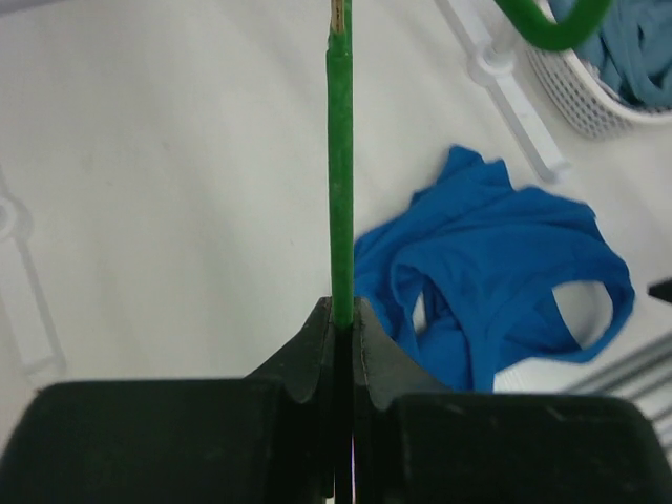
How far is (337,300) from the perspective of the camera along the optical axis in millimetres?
115

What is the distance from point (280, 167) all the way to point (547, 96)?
14.86 inches

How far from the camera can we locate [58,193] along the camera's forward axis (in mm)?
474

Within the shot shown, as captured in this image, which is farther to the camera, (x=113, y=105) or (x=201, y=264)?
(x=113, y=105)

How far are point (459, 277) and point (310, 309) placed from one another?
6.74 inches

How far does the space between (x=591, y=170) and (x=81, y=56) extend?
26.76 inches

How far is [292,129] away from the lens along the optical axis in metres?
0.517

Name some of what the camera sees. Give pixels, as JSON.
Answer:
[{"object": "hanger", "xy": [341, 158]}]

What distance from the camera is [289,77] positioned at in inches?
21.10

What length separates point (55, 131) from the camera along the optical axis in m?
0.493

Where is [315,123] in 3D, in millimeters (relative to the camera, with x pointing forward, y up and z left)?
(522, 165, 33)

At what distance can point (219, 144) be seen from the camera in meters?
0.505

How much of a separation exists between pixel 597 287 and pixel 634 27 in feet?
1.038

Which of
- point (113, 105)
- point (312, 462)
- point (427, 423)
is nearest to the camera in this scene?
point (427, 423)

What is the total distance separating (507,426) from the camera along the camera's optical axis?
3.1 centimetres

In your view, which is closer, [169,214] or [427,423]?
[427,423]

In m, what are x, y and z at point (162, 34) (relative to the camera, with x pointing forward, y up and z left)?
(0.538, 0.290, 0.238)

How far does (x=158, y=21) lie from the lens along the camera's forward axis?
54.3 cm
